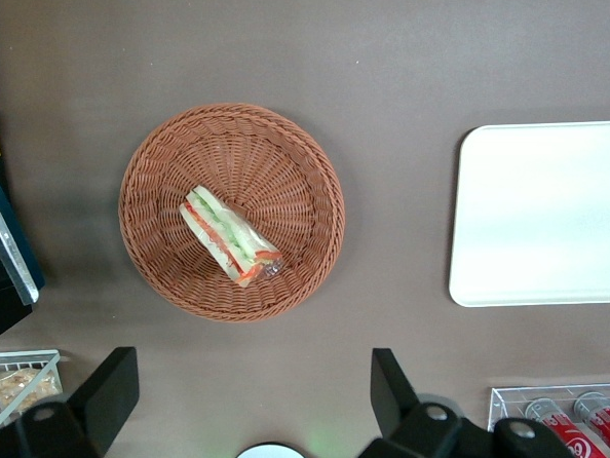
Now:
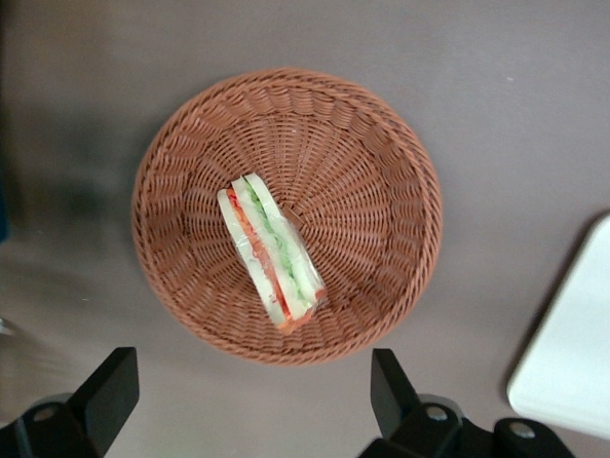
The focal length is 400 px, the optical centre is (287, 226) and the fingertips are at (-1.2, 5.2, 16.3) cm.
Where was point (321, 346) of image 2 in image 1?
[288, 295]
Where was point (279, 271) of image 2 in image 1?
[228, 245]
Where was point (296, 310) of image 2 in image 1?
[245, 267]
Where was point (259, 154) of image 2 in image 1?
[199, 171]
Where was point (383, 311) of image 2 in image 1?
[322, 256]
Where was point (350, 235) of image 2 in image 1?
[283, 208]
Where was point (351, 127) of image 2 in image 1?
[256, 132]
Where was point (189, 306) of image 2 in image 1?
[185, 295]
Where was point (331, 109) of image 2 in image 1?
[235, 124]
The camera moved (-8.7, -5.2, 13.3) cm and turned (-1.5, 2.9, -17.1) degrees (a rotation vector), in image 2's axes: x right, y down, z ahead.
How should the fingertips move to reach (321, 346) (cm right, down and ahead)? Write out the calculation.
In image 1: (288, 295)
Lens distortion: small
Corrected for the turn = (288, 295) rotated by (1.5, -2.9, 17.1) degrees = (249, 279)
Parallax in x = 249 − 321 = -72 px
Pixels from centre = 249 − 287 = -38 px
Depth = (focal length × move right − pixels from centre × move ahead) / parallax = (400 × (-8.7) − (-38) × 13.3) / (-72) = (-3480 − (-505.4)) / (-72) = -2974.6 / (-72) = 41.3 cm
Right of the camera = (x − centre x) × depth / focal length = (321 − 287) × 41.3 / 400 = 3.5 cm
Down from the camera = (y − centre y) × depth / focal length = (346 − 226) × 41.3 / 400 = 12.4 cm
Offset = (right, down, depth) − fingertips = (3.5, 12.4, 41.3) − (-1.2, 5.2, 16.3) = (4.7, 7.2, 25.0) cm
If I closed now, would that point be between the fingertips? no
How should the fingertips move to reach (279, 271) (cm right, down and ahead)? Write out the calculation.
In image 1: (228, 245)
Lens distortion: small
Corrected for the turn = (228, 245) rotated by (1.5, -2.9, 17.1) degrees = (206, 213)
Parallax in x = 206 − 279 = -73 px
Pixels from centre = 206 − 287 = -81 px
Depth = (focal length × move right − pixels from centre × move ahead) / parallax = (400 × (-8.7) − (-81) × 13.3) / (-73) = (-3480 − (-1077.3)) / (-73) = -2402.7 / (-73) = 32.9 cm
Right of the camera = (x − centre x) × depth / focal length = (279 − 287) × 32.9 / 400 = -0.7 cm
Down from the camera = (y − centre y) × depth / focal length = (271 − 226) × 32.9 / 400 = 3.7 cm
Offset = (right, down, depth) − fingertips = (-0.7, 3.7, 32.9) − (-1.2, 5.2, 16.3) = (0.5, -1.5, 16.6) cm
If I closed now, would that point be between the fingertips? no
